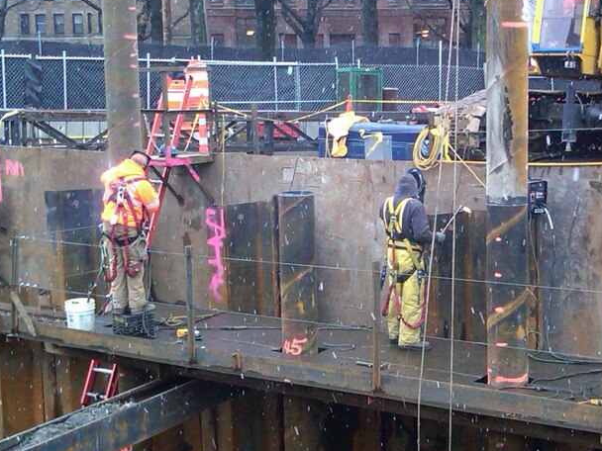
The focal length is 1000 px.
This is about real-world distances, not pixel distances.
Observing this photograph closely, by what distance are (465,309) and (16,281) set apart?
4.34 m

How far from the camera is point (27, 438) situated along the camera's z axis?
24.8 feet

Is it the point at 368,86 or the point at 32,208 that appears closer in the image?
the point at 32,208

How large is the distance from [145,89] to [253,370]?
1829cm

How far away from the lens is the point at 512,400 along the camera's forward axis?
714 cm

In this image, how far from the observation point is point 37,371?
35.0 feet

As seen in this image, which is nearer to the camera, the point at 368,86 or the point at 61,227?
the point at 61,227

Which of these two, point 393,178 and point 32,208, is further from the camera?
point 32,208

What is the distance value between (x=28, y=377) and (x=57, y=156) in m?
2.85

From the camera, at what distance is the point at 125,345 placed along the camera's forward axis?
911 cm

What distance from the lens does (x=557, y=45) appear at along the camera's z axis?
1301 centimetres

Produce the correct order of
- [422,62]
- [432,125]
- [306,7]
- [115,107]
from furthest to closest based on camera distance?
[306,7]
[422,62]
[432,125]
[115,107]

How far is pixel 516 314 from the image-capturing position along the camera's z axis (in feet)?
24.0

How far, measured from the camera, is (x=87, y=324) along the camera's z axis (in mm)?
9594

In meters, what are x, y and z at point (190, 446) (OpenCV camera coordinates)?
(-1.07, 2.14, 9.75)

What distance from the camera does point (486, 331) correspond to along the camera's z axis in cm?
856

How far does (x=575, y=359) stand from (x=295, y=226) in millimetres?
2647

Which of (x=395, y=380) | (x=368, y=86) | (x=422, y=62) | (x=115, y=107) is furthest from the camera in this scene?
(x=422, y=62)

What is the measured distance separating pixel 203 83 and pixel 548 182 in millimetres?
6035

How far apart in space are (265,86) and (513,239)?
19.7 metres

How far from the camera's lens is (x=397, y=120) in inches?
824

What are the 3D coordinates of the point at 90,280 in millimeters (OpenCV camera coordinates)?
(-2258, 592, 10908)

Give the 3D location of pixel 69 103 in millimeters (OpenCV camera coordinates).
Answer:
(-5452, -2890, 24018)
